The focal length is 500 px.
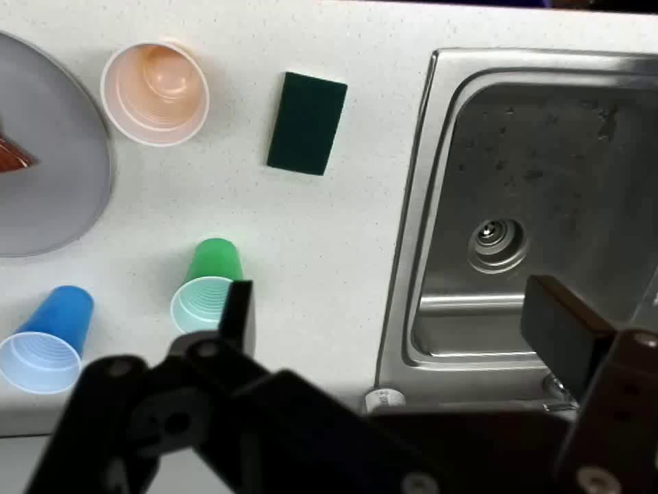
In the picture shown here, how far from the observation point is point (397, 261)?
2.288 feet

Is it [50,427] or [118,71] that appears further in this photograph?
[50,427]

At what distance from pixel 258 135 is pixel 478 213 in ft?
1.388

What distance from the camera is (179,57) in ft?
1.701

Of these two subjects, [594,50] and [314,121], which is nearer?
[314,121]

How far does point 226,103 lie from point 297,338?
1.167 feet

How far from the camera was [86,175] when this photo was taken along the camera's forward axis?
1.834ft

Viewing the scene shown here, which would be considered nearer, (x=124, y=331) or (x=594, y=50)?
(x=594, y=50)

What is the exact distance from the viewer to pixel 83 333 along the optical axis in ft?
1.920

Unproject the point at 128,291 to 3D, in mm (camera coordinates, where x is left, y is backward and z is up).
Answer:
(268, -653, -60)

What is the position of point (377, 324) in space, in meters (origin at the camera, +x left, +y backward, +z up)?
(-0.070, -0.748, -0.114)

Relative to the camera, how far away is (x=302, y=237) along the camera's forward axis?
654mm

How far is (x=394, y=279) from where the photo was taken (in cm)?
71.3

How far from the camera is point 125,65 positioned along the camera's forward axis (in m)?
0.447

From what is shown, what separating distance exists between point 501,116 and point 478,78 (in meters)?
0.183

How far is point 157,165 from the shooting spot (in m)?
0.574

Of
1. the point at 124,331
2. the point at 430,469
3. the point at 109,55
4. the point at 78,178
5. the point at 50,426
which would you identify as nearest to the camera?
the point at 430,469

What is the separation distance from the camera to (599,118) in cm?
78.1

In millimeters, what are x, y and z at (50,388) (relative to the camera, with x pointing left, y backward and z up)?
(334, -582, -170)

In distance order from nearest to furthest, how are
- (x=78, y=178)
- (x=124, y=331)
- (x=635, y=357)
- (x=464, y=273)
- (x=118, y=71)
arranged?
(x=635, y=357), (x=118, y=71), (x=78, y=178), (x=124, y=331), (x=464, y=273)

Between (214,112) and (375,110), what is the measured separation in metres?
0.186

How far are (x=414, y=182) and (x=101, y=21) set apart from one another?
397mm

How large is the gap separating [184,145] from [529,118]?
0.508 m
